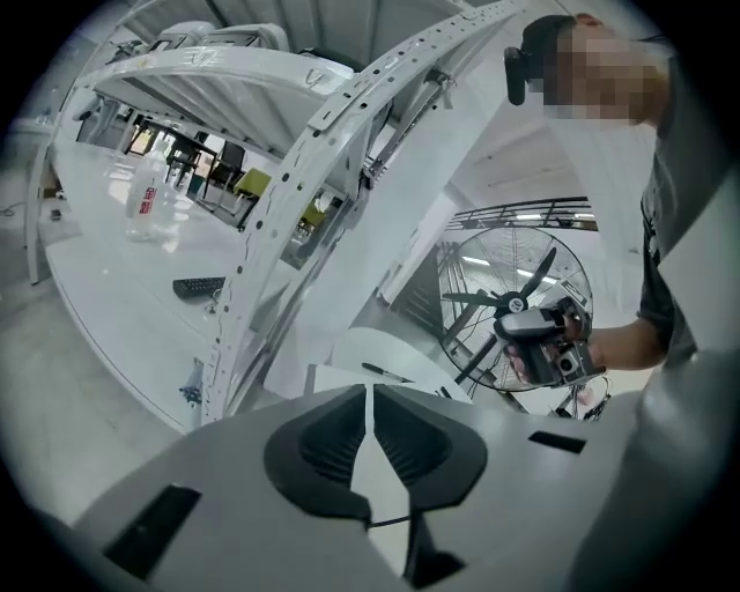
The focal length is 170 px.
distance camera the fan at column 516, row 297 632 millimetres.
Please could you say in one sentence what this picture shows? It shows a wide-angle view past a gripper's jaws of a room with white metal shelving, a white surface holding a few items, and a person standing near a large fan.
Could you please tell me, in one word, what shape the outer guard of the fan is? Round
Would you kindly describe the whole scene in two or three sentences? A fisheye view shows an indoor space with white shelving or table frames on the left, where a clear bottle with a red label and a dark remote control rest on a white surface. On the right, a person in a dark top with a blurred face holds a handheld device in front of a large black fan. The dark-padded jaws of a gripper are visible at the bottom, and chairs can be seen in the background.
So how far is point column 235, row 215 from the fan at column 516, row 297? 3180 millimetres.
